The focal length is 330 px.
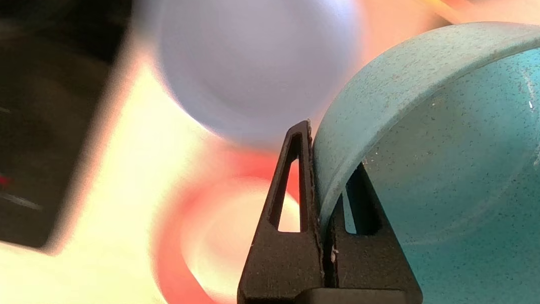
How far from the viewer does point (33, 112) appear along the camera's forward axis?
310mm

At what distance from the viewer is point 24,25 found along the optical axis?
11.97 inches

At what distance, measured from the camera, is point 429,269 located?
177mm

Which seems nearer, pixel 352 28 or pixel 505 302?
pixel 505 302

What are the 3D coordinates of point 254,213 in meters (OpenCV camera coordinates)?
(-0.017, 0.068, 0.370)

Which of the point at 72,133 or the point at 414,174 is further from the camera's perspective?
the point at 72,133

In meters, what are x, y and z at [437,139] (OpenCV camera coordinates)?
(0.087, -0.007, 0.165)

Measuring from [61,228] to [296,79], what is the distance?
11.08 inches

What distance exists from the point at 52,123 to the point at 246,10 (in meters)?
0.217

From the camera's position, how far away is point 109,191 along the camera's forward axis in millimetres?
334

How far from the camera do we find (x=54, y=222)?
0.326 metres

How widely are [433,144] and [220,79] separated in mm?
230

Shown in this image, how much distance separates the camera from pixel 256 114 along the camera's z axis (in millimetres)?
349

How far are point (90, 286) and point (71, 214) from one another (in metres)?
0.081

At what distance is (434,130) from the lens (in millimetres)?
163

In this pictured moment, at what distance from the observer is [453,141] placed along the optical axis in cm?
16.6

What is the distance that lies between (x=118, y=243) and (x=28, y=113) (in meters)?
0.150

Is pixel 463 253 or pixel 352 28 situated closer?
pixel 463 253

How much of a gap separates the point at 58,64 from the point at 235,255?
26.3cm

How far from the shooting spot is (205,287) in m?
0.370

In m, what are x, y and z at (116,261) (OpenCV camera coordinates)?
(-0.160, 0.114, 0.346)
